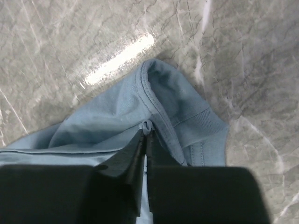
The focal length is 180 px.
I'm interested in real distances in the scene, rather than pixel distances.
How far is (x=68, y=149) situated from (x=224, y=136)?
15.6 cm

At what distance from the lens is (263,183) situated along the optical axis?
16.4 cm

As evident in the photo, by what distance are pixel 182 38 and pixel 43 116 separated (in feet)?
0.57

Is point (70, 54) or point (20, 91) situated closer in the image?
point (70, 54)

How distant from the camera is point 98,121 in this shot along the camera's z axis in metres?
0.17

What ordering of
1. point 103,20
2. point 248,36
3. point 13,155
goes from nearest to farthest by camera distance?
point 248,36 < point 103,20 < point 13,155

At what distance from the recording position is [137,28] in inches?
5.31

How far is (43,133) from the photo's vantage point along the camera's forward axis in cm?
21.3

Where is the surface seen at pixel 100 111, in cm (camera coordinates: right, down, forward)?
(-4.7, 0.1, 16.4)

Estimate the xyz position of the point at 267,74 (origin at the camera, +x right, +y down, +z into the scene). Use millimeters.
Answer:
(78, -25, 125)

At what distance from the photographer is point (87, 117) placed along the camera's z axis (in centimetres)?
17.2

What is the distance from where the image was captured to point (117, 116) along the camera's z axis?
6.30 inches

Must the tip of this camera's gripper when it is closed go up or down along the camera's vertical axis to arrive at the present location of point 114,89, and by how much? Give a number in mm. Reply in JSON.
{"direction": "up", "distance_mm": 37}

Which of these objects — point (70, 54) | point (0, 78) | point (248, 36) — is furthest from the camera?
point (0, 78)

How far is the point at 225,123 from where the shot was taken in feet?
0.49

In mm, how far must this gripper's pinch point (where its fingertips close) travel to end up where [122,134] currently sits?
33

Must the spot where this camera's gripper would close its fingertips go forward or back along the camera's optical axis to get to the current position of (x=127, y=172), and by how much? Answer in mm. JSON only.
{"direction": "back", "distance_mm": 82}

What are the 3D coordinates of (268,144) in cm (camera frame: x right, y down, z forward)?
(9.3, 2.7, 14.7)

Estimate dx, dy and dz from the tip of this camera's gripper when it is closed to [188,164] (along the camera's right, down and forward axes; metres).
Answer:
(0.037, 0.031, 0.020)

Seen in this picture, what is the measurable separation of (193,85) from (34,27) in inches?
5.73

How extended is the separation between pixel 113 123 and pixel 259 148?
0.13 m

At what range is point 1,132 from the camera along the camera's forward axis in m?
0.24

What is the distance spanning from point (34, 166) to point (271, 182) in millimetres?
188

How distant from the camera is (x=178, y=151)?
15.0 centimetres

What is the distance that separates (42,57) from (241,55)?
0.17 m

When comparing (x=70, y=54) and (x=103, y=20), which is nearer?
(x=103, y=20)
